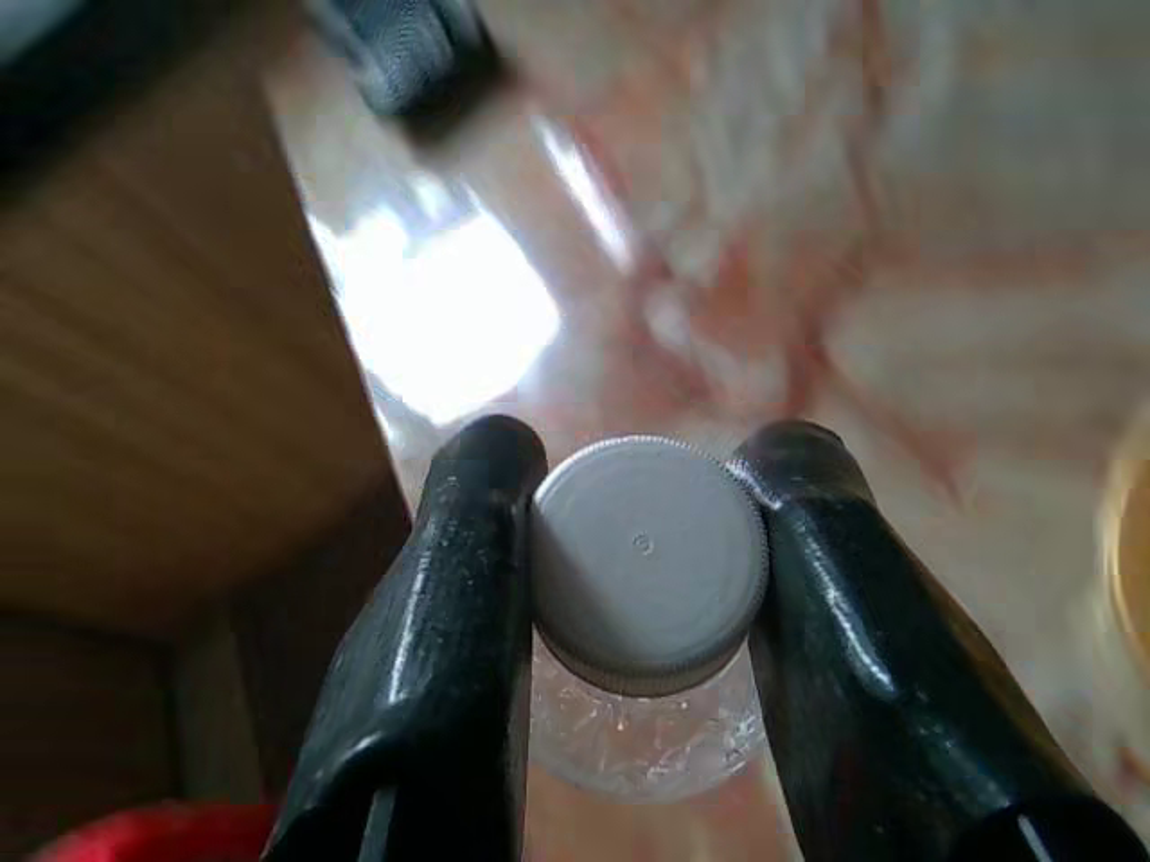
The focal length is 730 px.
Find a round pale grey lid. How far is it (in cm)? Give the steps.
Location: (649, 548)
Opposite edges: (648, 439), (648, 695)
Size in pixels = 695 − 439 = 256 px
Actual size ≈ 2.8 cm
Distance = focal length × actual size / size in pixels = 730 × 2.8 / 256 = 8.0 cm
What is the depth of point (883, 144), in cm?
31.6
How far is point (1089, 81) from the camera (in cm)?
29.0
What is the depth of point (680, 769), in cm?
10.5
